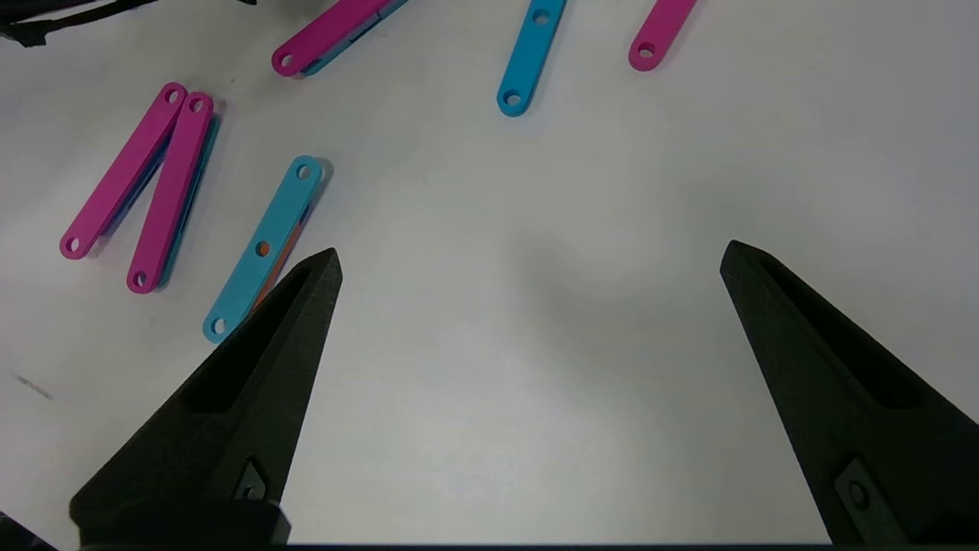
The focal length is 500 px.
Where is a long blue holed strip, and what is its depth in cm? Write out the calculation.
Position in the image: (280, 226)
Opposite edges: (216, 343), (317, 161)
Apparent size = √((317 - 216)² + (343 - 161)²) = 208 px
Physical size ≈ 11.8 cm
Depth = focal length × physical size / apparent size = 500 × 11.8 / 208 = 28.4 cm
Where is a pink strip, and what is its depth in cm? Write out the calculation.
Position in the image: (113, 188)
Opposite edges: (68, 258), (182, 87)
Apparent size = √((182 - 68)² + (258 - 87)²) = 206 px
Physical size ≈ 12.8 cm
Depth = focal length × physical size / apparent size = 500 × 12.8 / 206 = 31.1 cm
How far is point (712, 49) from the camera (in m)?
0.266
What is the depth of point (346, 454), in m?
0.268
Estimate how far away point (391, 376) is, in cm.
27.0
